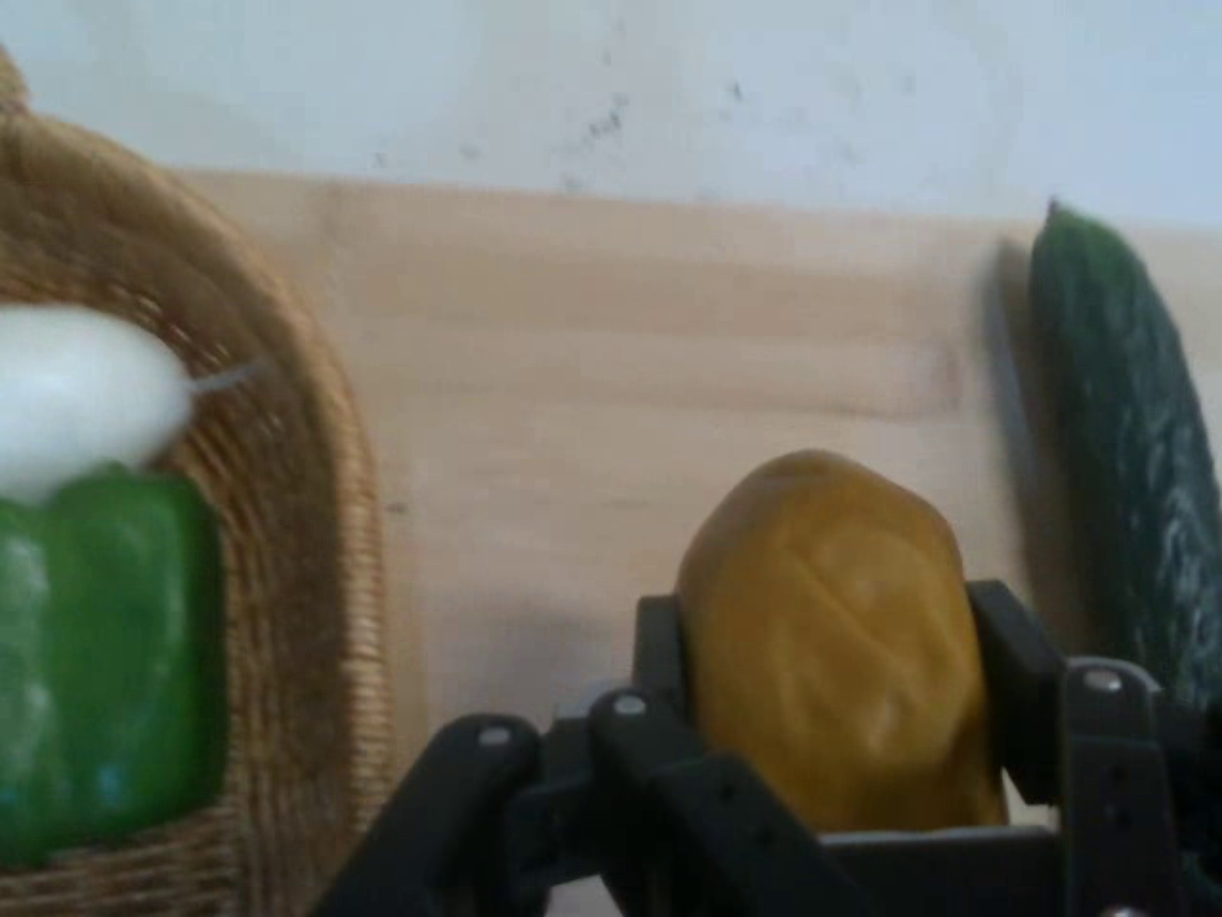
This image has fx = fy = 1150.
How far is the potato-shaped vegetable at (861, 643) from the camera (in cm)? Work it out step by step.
Real span: about 4.0 cm
Endpoints: (689, 670), (974, 626)
Span in pixels = sqrt((974 - 689)^2 + (670 - 626)^2) = 288 px
Depth = focal length * real span / span in pixels = 1150 * 4.0 / 288 = 16.0 cm
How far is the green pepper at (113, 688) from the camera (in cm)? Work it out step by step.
Real span: about 8.2 cm
Endpoints: (113, 467), (113, 843)
Span in pixels = 843 - 467 = 376 px
Depth = focal length * real span / span in pixels = 1150 * 8.2 / 376 = 25.1 cm
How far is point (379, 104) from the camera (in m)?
0.368
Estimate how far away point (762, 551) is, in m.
0.167
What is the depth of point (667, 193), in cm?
36.6
